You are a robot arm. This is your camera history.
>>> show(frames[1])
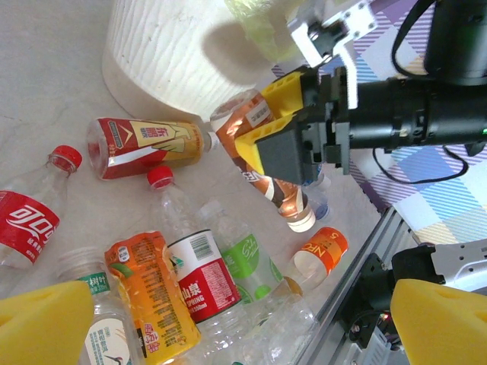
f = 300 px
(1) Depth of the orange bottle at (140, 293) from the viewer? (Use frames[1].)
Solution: 28.7 cm.
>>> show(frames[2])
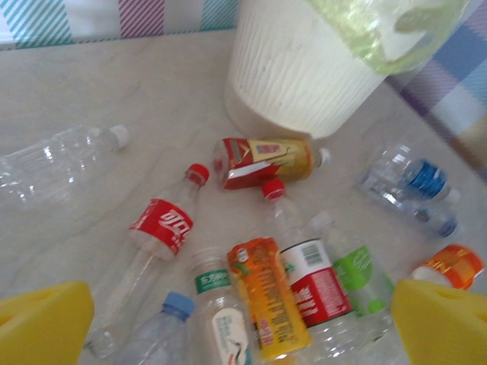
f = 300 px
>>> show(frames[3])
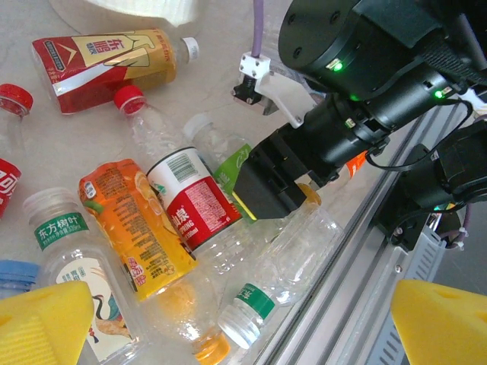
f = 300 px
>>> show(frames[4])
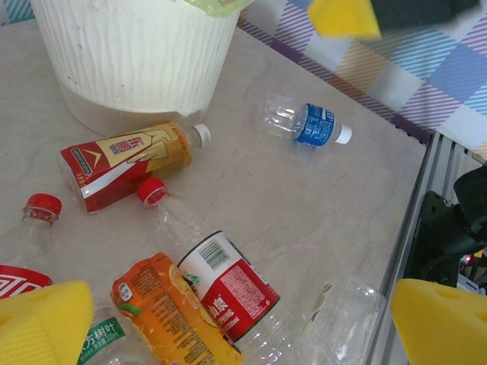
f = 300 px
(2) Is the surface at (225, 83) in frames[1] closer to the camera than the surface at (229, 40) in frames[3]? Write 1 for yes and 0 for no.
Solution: 1
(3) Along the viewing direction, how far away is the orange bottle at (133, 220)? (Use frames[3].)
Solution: 26.1 cm.
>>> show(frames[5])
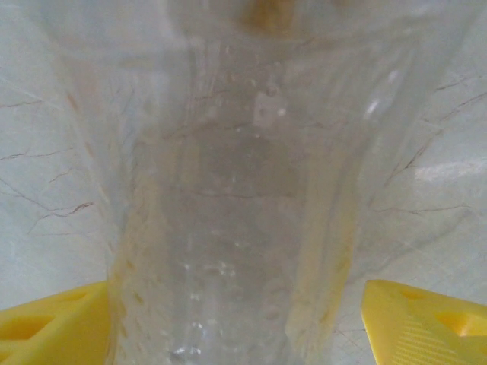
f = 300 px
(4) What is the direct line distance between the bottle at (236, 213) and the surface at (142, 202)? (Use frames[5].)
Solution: 3.2 cm.
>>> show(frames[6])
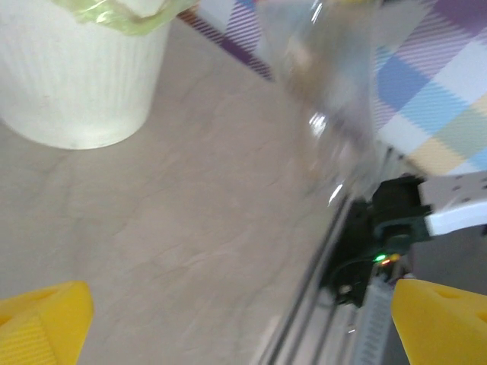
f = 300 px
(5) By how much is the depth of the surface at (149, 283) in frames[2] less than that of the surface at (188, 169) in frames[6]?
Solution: 13.4 cm.
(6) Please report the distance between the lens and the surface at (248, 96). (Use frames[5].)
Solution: 8.4 cm.
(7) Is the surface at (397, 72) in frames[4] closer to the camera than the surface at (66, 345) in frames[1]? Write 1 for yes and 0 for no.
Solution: 0
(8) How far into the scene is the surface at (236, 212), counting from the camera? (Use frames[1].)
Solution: 47.6 cm.
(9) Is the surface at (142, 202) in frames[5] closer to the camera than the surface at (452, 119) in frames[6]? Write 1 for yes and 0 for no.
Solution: 1
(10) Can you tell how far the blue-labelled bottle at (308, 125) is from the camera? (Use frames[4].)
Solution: 46.8 cm.
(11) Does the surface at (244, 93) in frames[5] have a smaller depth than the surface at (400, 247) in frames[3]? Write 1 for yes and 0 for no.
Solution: 1
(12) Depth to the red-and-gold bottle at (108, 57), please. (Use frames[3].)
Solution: 30.8 cm.
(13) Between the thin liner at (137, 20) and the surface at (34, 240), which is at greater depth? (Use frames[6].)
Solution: The surface at (34, 240).
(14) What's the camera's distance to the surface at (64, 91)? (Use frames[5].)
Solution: 9.4 cm.
